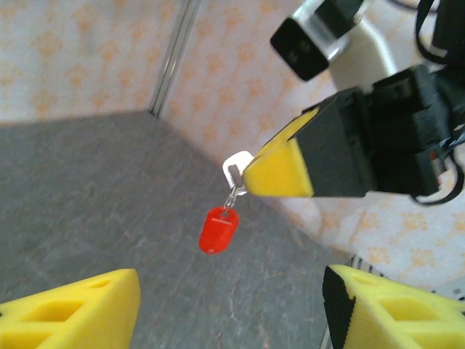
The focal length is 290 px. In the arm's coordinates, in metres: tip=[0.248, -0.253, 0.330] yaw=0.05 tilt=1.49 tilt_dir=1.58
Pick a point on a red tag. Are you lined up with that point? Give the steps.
Red tag: pixel (218, 230)
Where the gripper would land if lowered vertically: below the picture
Offset right in the picture ≈ 0.009 m
Offset up in the picture ≈ 0.071 m
Picture right, in the arm's axes = (cos(yaw), sin(yaw)) = (cos(0.05), sin(0.05)) = (0.999, 0.050)
Picture up, in the arm's axes = (-sin(yaw), cos(yaw)) = (-0.050, 0.999)
Move = offset right · picture right + offset up · picture up = 0.009 · (0.999, 0.050) + 0.071 · (-0.050, 0.999) = (0.005, 0.071) m
Target = tip + move = (0.248, -0.253) + (0.005, 0.071) = (0.253, -0.182) m
Distance to move = √(0.005² + 0.071²) = 0.071 m
Lined up (within 0.02 m)? 0.071 ≥ 0.02, so no
